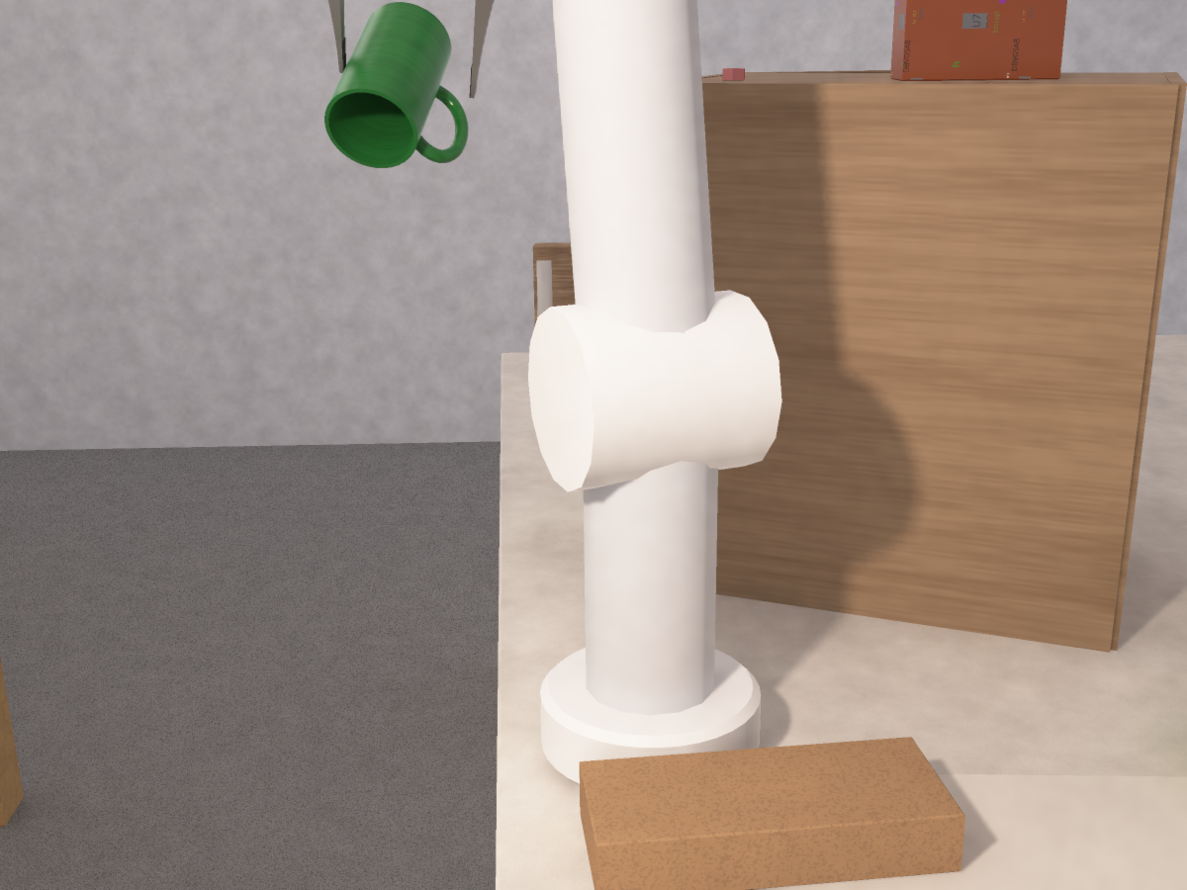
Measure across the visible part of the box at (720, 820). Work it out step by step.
Physical size ≈ 16.0 cm
Edges: (584, 831), (956, 803)
Size in pixels = √((956 - 584)² + (831 - 803)²) = 373 px
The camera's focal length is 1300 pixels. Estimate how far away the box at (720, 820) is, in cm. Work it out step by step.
Depth = focal length × physical size / size in pixels = 1300 × 16.0 / 373 = 55.8 cm
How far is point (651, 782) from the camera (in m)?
0.57
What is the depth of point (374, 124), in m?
0.96
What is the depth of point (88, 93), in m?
3.71
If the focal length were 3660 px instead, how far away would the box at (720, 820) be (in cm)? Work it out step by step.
Depth = focal length × physical size / size in pixels = 3660 × 16.0 / 373 = 157.0 cm
